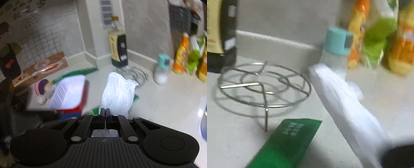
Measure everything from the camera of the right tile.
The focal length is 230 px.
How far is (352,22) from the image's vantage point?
525 mm

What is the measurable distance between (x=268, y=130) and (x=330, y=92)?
133 millimetres

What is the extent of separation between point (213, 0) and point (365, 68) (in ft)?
1.388

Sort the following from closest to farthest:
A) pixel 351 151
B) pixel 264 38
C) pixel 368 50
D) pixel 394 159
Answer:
pixel 394 159 → pixel 351 151 → pixel 264 38 → pixel 368 50

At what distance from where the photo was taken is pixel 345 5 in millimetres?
485

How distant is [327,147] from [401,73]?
0.424 m

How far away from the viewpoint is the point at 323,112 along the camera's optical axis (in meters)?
0.372

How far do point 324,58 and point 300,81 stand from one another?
2.65 inches

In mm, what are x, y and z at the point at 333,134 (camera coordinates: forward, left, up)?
(328, -34, -72)

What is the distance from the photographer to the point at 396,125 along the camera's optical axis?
1.297 feet

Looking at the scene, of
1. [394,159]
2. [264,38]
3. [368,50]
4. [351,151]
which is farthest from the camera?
[368,50]

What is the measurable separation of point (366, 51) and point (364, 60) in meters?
0.025

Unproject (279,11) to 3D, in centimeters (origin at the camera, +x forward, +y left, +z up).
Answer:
(47.8, 6.1, 15.8)

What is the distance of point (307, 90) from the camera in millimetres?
426

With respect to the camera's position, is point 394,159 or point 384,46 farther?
point 384,46

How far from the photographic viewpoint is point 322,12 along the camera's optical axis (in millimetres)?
475

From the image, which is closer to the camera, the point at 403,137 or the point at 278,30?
the point at 403,137

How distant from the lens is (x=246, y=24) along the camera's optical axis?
1.614 feet

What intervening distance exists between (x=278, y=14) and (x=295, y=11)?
3.6 centimetres

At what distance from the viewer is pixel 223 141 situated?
0.265 meters

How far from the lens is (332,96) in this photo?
0.681ft

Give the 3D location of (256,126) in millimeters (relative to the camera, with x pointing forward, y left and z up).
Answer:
(308, 74, -58)
